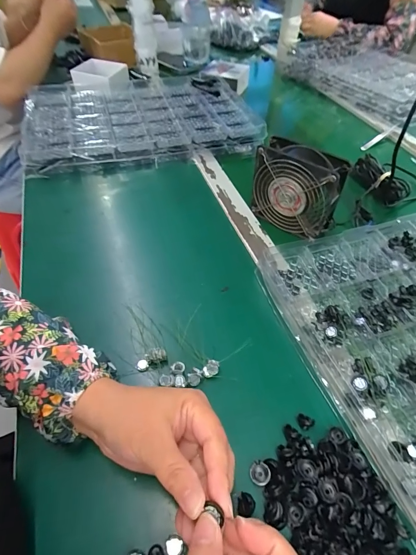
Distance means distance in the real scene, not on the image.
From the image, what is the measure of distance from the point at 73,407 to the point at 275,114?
4.038 feet

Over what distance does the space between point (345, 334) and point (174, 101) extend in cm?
65.7

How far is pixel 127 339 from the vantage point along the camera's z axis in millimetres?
356

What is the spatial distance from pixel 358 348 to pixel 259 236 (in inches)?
8.33

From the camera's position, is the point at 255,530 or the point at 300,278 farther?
the point at 300,278

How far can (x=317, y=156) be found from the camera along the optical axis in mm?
420

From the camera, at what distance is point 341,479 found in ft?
0.870

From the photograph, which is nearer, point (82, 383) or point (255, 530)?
point (255, 530)

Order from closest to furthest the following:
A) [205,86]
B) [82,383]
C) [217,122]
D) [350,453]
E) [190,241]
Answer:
[82,383] < [350,453] < [190,241] < [217,122] < [205,86]

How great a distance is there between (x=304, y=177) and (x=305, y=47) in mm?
899

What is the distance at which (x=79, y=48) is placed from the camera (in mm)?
1040

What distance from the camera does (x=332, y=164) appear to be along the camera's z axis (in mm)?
407

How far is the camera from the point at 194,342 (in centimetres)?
34.4

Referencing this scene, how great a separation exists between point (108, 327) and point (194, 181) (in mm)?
327

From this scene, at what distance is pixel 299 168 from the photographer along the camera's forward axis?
1.379 ft

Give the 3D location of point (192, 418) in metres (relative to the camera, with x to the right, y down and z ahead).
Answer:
(-0.011, 0.098, 0.219)

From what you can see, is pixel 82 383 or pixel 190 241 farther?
pixel 190 241

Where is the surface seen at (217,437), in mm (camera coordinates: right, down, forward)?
(6, 106, 207)

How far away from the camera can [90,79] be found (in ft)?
2.549

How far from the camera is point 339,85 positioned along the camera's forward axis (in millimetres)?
886

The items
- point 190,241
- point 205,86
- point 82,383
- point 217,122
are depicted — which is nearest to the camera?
point 82,383

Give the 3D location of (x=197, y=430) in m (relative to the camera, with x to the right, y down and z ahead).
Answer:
(-0.007, 0.104, 0.213)

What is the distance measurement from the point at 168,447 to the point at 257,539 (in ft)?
0.229
